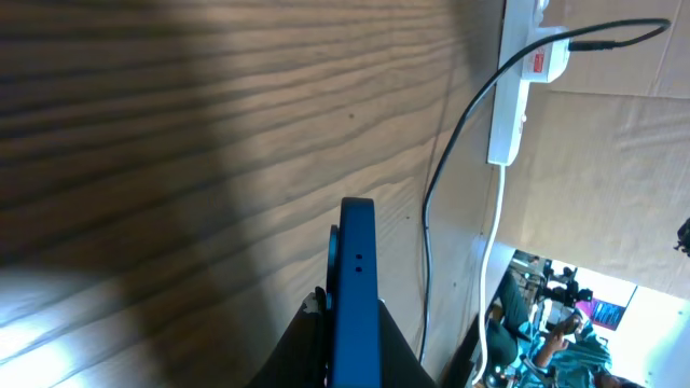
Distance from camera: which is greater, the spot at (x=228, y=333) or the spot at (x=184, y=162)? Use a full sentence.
Between the spot at (x=228, y=333) and the spot at (x=184, y=162), the one lying at greater depth is the spot at (x=228, y=333).
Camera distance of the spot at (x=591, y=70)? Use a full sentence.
In this image, the depth of the spot at (x=591, y=70) is roughly 654 millimeters.
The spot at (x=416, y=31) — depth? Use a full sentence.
Looking through the camera, the spot at (x=416, y=31) is about 211 millimeters away.
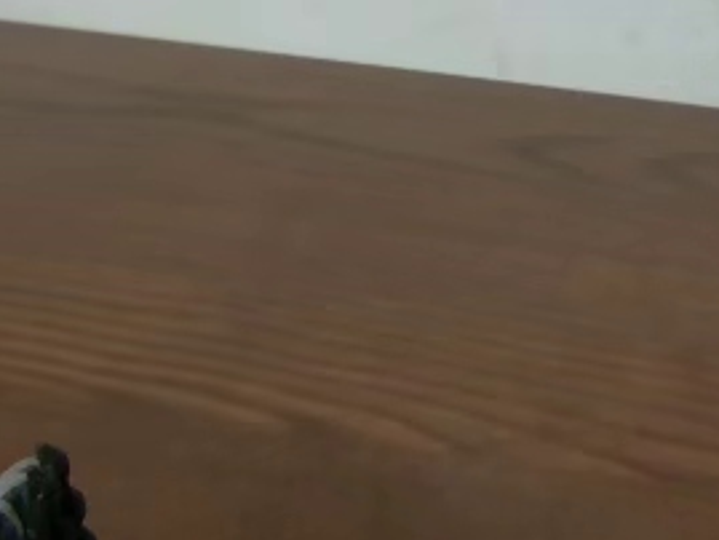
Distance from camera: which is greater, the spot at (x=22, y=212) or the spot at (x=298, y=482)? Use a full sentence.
Between the spot at (x=22, y=212) and the spot at (x=298, y=482), the one lying at greater depth is the spot at (x=22, y=212).
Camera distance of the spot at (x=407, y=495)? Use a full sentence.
In this image, the depth of the spot at (x=407, y=495) is roughly 311 millimeters.
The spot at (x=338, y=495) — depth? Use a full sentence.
Looking through the camera, the spot at (x=338, y=495) is about 311 millimeters away.
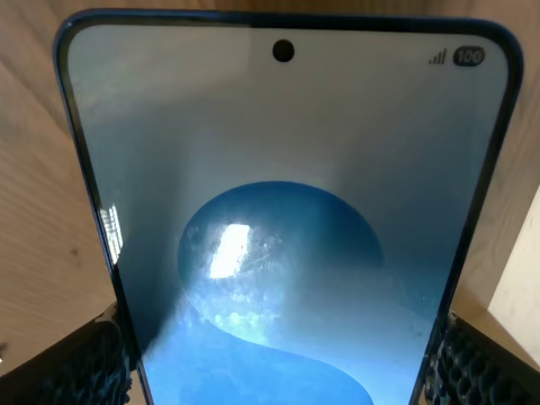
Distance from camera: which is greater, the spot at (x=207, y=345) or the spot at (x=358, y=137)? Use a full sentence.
Between the spot at (x=207, y=345) and the spot at (x=358, y=137), the one lying at greater depth is the spot at (x=207, y=345).
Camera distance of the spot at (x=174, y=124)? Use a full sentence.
In this image, the depth of the spot at (x=174, y=124) is roughly 67 millimeters.
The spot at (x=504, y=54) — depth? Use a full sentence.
Looking through the camera, the spot at (x=504, y=54) is about 57 millimeters away.
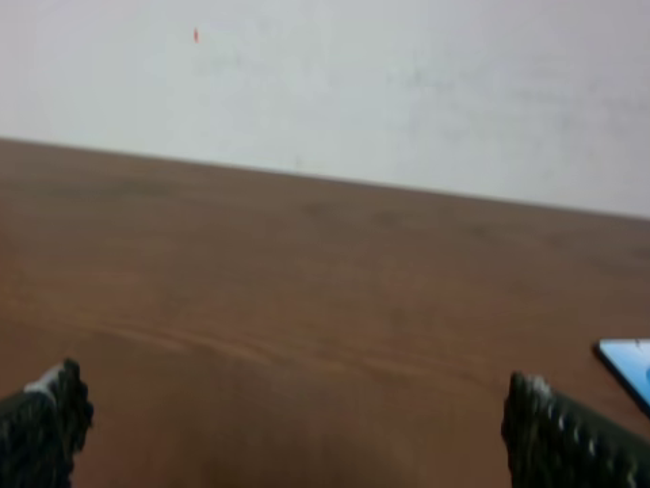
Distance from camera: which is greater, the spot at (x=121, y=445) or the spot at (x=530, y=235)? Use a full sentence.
Between the spot at (x=121, y=445) and the spot at (x=530, y=235), the one lying at greater depth is the spot at (x=530, y=235).
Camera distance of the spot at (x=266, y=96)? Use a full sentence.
In this image, the depth of the spot at (x=266, y=96) is roughly 570 millimeters.
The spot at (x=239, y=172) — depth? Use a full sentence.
Looking through the camera, the spot at (x=239, y=172) is about 607 millimeters away.
